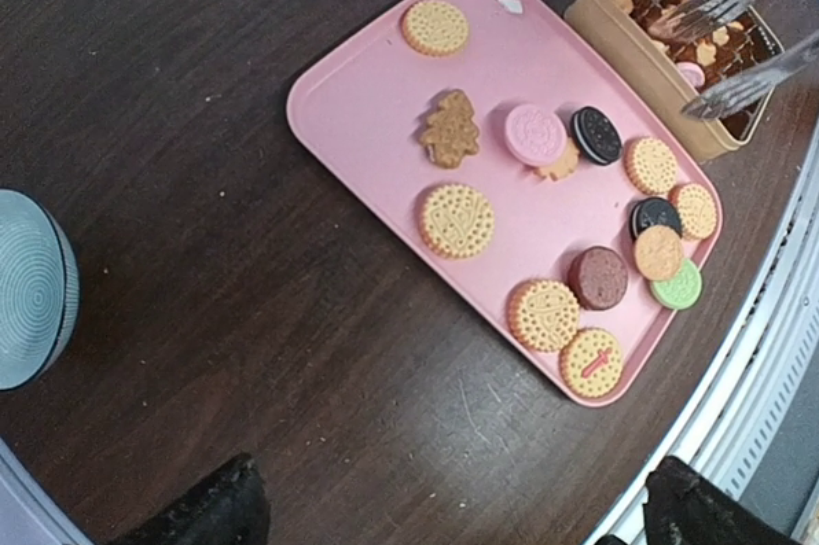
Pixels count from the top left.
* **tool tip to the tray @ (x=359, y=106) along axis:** 24.1 cm.
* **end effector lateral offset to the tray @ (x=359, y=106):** 6.5 cm left.
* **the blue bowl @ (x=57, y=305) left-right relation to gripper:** Left.
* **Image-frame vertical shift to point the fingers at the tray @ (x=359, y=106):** Up.
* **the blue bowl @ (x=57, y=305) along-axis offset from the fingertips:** 8.3 cm.
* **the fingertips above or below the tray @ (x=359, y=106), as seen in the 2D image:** Below.
